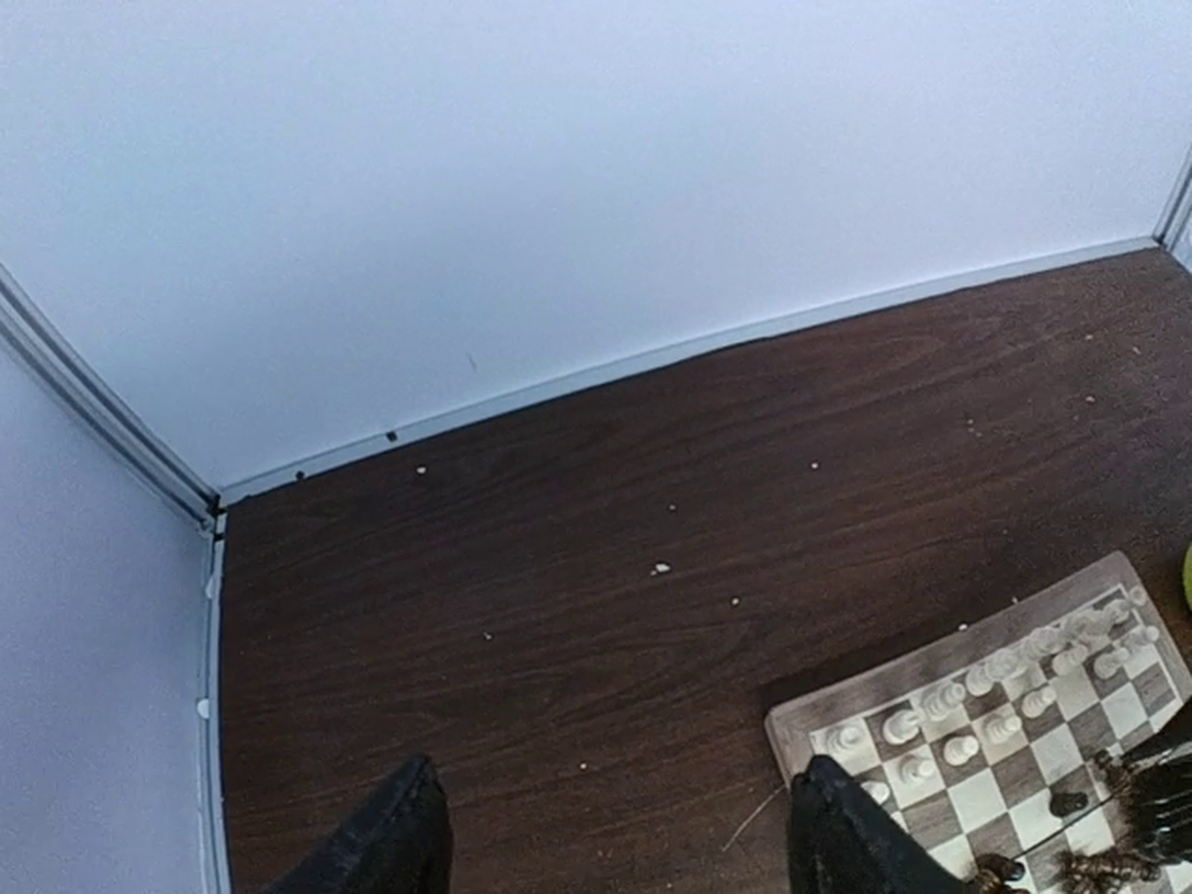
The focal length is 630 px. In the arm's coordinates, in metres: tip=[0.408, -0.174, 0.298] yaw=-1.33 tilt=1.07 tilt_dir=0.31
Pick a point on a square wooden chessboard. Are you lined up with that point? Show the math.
Square wooden chessboard: at (975, 809)
Going straight down, the gripper lands at: (679, 845)
Error right in the image ≈ 0.172 m
Error up in the image ≈ -0.001 m
Image right, in the arm's axes = (cos(yaw), sin(yaw)) = (cos(-1.33), sin(-1.33)) = (0.238, -0.971)
Image up, in the arm's axes = (-sin(yaw), cos(yaw)) = (0.971, 0.238)
Move = error right × image right + error up × image up = 0.172 × (0.238, -0.971) + (-0.001) × (0.971, 0.238) = (0.040, -0.167) m
New position = tip + move = (0.408, -0.174) + (0.040, -0.167) = (0.448, -0.341) m
Length of the move = √(0.040² + (-0.167)²) = 0.172 m
Lined up (within 0.02 m)? 0.172 ≥ 0.02, so no
